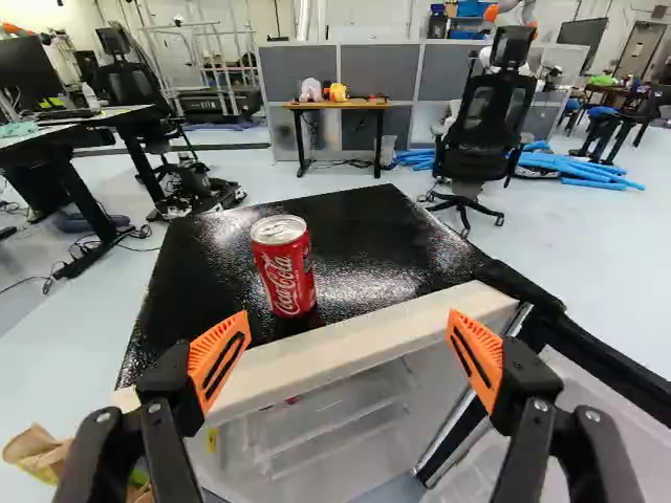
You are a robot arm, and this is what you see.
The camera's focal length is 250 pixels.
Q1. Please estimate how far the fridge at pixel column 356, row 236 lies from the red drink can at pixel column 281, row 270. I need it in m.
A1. Around 0.201 m, point to point.

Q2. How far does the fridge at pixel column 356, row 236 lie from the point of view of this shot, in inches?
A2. 16.5 in from the camera.

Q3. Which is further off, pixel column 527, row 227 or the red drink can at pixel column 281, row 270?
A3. Pixel column 527, row 227 lies farther out.

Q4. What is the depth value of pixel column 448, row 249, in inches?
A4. Maybe 15.2 in.

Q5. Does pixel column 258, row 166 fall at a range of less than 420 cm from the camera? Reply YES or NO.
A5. YES

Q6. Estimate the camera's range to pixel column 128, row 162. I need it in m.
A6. That's 3.383 m.

